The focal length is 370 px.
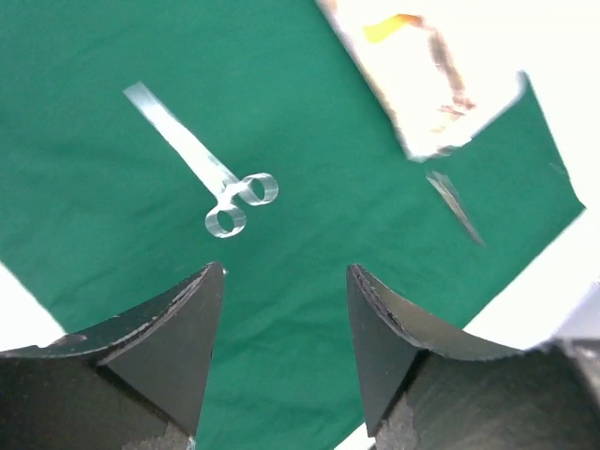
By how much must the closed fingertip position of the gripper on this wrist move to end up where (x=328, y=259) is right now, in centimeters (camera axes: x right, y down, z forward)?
(3.7, 1.5, 24.4)

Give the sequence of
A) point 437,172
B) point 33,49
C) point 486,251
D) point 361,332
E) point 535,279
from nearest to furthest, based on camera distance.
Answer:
point 361,332, point 33,49, point 437,172, point 486,251, point 535,279

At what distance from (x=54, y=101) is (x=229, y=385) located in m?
0.302

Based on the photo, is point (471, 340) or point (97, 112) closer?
point (471, 340)

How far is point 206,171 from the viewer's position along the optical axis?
0.346 meters

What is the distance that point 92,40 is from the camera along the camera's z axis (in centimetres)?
30.7

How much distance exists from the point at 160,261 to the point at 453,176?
340 millimetres

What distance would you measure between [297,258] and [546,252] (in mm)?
365

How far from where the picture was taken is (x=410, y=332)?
0.261 ft

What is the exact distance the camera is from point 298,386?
0.395 metres

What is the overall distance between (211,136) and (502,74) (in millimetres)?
340

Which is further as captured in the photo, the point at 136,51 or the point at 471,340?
the point at 136,51

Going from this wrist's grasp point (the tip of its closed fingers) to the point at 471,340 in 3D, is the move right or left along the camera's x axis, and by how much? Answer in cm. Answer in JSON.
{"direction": "right", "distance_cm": 3.9}

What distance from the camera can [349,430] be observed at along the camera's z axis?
0.420m

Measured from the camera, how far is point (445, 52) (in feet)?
1.315

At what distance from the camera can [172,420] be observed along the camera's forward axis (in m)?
0.091

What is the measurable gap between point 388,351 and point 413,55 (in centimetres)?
39.2

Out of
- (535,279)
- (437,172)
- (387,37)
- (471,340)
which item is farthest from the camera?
(535,279)

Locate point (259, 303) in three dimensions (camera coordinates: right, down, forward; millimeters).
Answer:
(-39, 75, 372)

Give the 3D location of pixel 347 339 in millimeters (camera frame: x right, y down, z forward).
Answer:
(55, 123, 410)

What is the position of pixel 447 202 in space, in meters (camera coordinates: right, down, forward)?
(0.179, -0.031, 0.439)

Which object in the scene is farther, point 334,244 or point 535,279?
point 535,279

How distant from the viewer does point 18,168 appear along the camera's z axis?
0.296 meters

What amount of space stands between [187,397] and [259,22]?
0.349 m

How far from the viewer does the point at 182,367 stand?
9.9 cm

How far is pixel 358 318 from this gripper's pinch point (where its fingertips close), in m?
0.039

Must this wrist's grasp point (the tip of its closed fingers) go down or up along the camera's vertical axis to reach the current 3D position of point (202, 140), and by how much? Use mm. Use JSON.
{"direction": "up", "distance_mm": 100}
